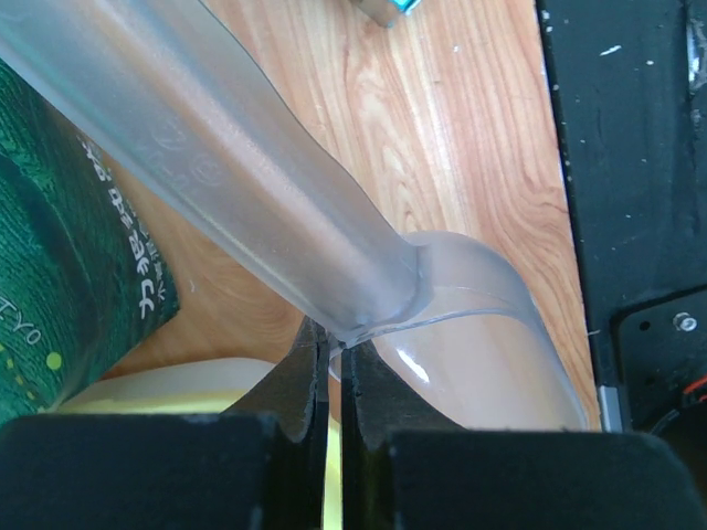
> Which is closer to the camera if you compare point column 212, row 463 and point column 308, row 369? Answer in JSON.
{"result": "point column 212, row 463"}
> How far is point column 310, row 46 from where the picture was taken (metres)? Answer in JSON.
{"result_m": 0.213}
> depth of point column 67, row 314
(Unit: metres) Answer in JSON.
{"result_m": 0.146}
> Could you estimate how far point column 479, row 166 is from the camera (metres)? Answer in JSON.
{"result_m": 0.240}
> Could you estimate how far point column 28, row 362 is from the camera (metres)? Answer in JSON.
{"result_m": 0.125}
> distance camera point column 172, row 260
(Unit: metres) Answer in JSON.
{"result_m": 0.241}
